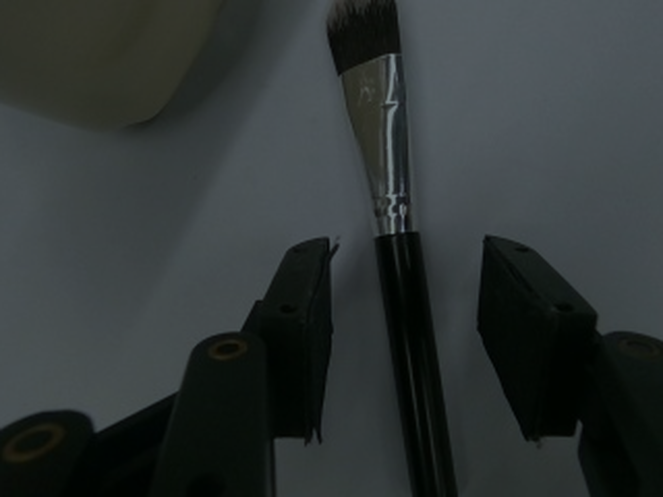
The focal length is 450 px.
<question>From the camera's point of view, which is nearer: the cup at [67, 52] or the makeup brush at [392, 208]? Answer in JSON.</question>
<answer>{"value": "cup"}</answer>
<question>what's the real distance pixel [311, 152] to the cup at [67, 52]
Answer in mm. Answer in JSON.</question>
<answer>{"value_mm": 59}</answer>
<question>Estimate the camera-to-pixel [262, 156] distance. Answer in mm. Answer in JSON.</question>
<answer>{"value_mm": 128}</answer>
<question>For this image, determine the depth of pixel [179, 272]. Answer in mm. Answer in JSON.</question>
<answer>{"value_mm": 133}</answer>
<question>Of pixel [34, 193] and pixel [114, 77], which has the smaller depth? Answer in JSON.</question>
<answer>{"value": "pixel [114, 77]"}</answer>
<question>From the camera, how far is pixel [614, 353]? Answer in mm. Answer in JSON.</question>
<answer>{"value_mm": 62}</answer>
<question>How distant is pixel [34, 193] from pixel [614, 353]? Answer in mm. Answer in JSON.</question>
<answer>{"value_mm": 157}</answer>
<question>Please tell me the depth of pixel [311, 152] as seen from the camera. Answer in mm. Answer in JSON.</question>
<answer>{"value_mm": 125}</answer>
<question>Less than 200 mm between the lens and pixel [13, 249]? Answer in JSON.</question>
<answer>{"value": true}</answer>
